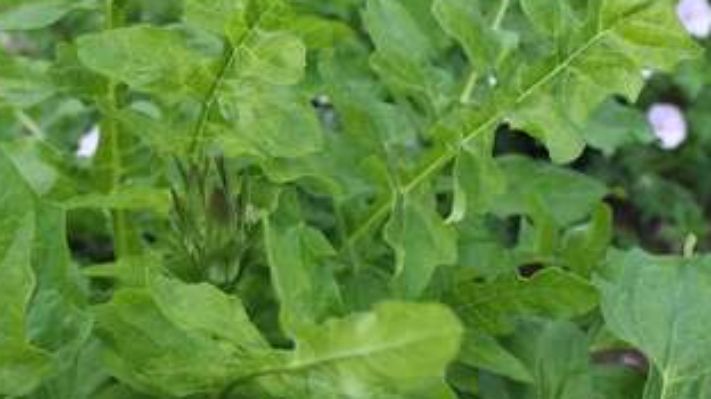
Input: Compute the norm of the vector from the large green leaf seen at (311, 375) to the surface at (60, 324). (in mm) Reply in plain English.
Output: The direct distance between the large green leaf seen at (311, 375) and the surface at (60, 324) works out to 173 mm.
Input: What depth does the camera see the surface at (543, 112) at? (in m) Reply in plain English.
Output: Relative to the camera, the surface at (543, 112) sits at a depth of 1.136 m.
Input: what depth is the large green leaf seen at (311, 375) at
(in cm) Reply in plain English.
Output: The distance between the lens and the large green leaf seen at (311, 375) is 105.0 cm.
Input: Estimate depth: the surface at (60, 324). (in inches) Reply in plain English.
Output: The distance from the camera to the surface at (60, 324) is 44.7 in.
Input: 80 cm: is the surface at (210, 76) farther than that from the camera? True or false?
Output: True
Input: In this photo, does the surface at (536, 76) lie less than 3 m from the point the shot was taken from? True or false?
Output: True
